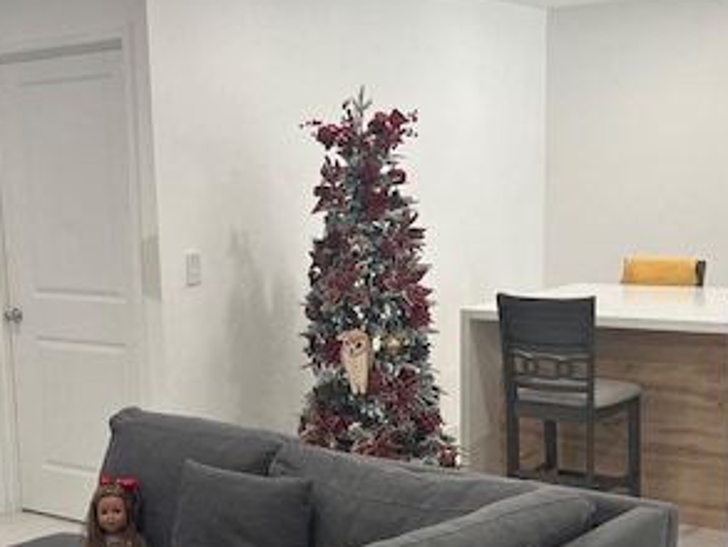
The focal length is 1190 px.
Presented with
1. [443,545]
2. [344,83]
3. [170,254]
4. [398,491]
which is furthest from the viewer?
[344,83]

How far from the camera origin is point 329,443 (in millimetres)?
4826

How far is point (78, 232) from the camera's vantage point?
16.6 ft

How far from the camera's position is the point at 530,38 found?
755cm

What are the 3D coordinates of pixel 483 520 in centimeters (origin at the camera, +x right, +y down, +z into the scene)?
(23, 47, 225)

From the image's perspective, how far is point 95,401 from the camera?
5095mm

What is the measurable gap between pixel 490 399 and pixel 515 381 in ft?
1.82

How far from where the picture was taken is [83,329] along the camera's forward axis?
5100 millimetres

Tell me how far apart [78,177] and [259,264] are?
870mm

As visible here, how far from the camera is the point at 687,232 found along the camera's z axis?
726 centimetres

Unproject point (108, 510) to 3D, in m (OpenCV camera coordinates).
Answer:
(-0.63, 0.58, 2.85)

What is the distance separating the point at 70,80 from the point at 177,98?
54cm

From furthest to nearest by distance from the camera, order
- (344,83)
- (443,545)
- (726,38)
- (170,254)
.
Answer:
1. (726,38)
2. (344,83)
3. (170,254)
4. (443,545)

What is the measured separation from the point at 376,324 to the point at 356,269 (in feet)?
0.81

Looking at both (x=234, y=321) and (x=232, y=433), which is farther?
(x=234, y=321)

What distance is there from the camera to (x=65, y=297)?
5.15 meters

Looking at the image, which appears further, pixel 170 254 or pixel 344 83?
pixel 344 83

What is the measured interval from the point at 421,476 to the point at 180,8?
2721 mm

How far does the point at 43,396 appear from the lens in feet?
17.4

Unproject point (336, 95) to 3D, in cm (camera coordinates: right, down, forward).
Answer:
(-14, -84, 576)

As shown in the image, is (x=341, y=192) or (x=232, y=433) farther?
(x=341, y=192)

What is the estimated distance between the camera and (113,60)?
4.85m

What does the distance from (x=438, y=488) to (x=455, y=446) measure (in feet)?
8.22
